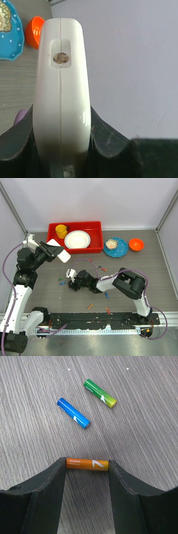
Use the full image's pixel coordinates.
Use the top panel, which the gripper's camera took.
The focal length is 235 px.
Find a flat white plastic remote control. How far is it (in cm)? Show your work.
Position in the image: (61, 86)
Endpoints: (32, 117), (90, 117)
Span in the image = 90 - 32 = 58 px
Actual span ≈ 1.8 cm
Depth = focal length * actual span / span in the image = 235 * 1.8 / 58 = 7.3 cm
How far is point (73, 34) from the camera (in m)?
0.089
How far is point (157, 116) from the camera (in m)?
0.832
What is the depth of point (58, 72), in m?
0.077
